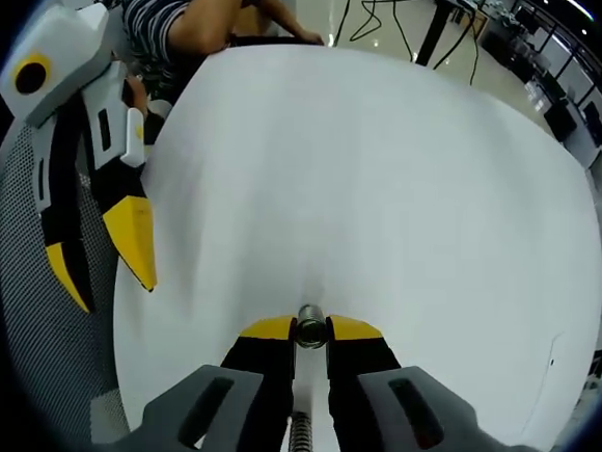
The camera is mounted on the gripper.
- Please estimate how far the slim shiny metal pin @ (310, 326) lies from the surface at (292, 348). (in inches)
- That's roughly 1in.
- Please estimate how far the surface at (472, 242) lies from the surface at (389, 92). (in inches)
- That's roughly 8in.
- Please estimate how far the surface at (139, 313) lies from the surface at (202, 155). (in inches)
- That's roughly 6in.
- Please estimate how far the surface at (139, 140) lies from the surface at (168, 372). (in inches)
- That's roughly 7in.
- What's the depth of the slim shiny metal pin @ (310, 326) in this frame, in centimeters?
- Roughly 11cm.
